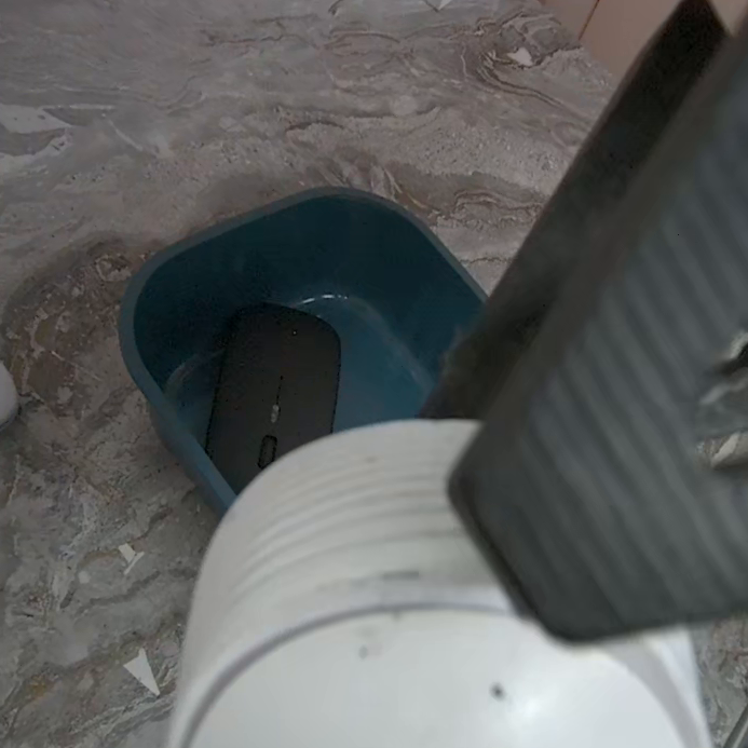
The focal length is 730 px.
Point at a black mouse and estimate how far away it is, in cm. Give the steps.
Pixel: (276, 393)
Opposite edges: (214, 391), (335, 410)
Apparent size = √((335 − 214)² + (410 − 391)²) = 122 px
Real size ≈ 5.7 cm
Distance from the camera = focal length × real size ÷ apparent size = 730 × 5.7 ÷ 122 = 34.1 cm
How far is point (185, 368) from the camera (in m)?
0.349
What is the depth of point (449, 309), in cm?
37.6
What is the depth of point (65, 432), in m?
0.329
